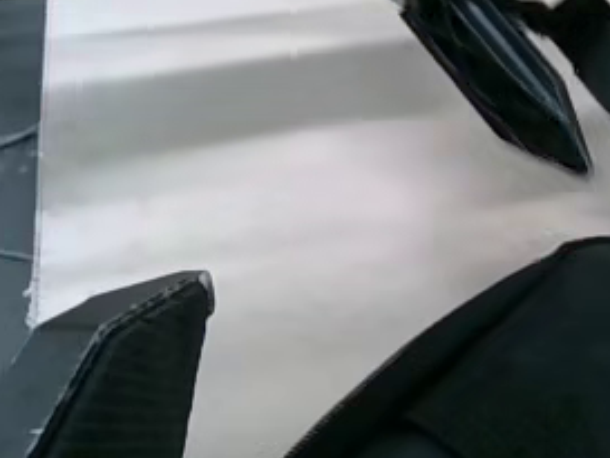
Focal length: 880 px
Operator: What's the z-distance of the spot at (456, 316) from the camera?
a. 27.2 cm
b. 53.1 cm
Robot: a
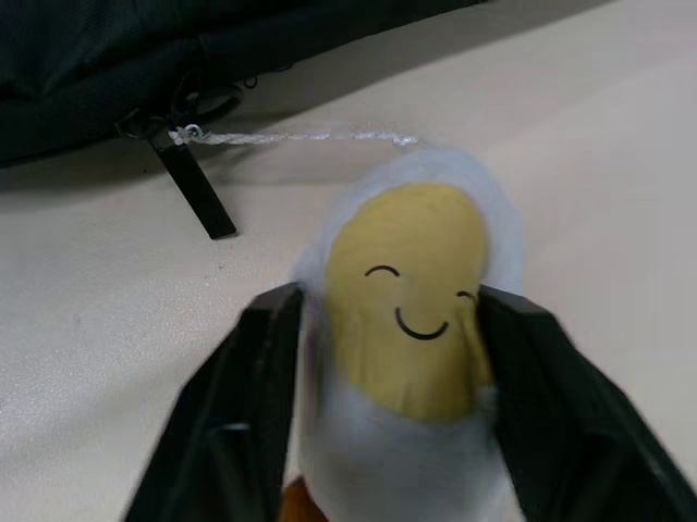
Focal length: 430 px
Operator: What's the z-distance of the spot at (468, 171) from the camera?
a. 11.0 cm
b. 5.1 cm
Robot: a
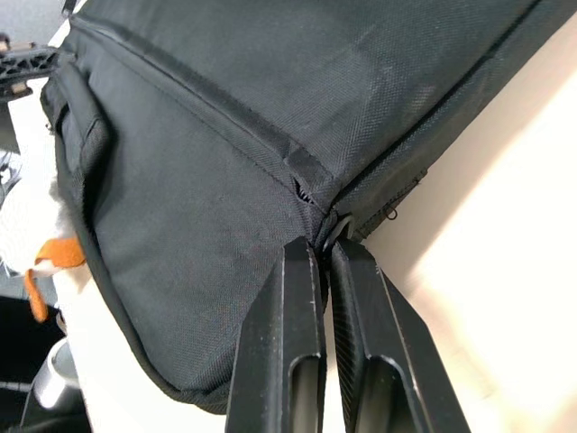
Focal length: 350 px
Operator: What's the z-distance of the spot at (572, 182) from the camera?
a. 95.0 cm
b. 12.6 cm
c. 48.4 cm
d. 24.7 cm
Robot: b
